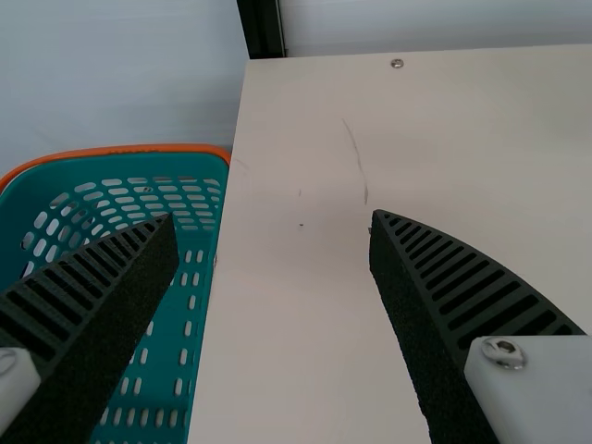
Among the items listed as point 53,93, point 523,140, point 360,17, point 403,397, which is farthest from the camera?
point 53,93

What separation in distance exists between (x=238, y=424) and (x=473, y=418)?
0.217 meters

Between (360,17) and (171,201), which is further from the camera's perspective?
(171,201)

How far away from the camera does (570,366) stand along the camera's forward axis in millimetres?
61

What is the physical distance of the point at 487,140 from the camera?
33.3cm

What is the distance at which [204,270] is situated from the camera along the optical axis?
53.7cm

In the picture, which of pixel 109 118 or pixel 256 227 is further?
pixel 109 118

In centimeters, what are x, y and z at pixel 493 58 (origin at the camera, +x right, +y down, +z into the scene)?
(21.2, -16.9, 38.4)

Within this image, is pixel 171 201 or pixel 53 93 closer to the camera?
pixel 171 201

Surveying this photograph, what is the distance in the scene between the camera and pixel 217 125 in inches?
22.80

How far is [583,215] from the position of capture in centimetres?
29.1

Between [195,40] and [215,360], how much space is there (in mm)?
382

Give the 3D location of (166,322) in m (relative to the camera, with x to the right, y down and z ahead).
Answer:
(-0.182, 0.148, 0.502)

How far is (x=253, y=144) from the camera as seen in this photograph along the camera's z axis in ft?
1.159

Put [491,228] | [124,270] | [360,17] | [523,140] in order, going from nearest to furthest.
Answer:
1. [124,270]
2. [491,228]
3. [523,140]
4. [360,17]

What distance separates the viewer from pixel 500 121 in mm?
342

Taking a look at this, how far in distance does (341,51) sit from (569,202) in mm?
300

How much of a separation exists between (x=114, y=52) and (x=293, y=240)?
373 millimetres

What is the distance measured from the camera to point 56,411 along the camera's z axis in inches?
2.76

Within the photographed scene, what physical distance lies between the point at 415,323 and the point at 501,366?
0.027m

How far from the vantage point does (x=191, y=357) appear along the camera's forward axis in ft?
1.561

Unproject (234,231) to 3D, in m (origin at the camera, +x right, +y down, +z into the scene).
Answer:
(-0.053, 0.013, 0.309)

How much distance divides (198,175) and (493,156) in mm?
323
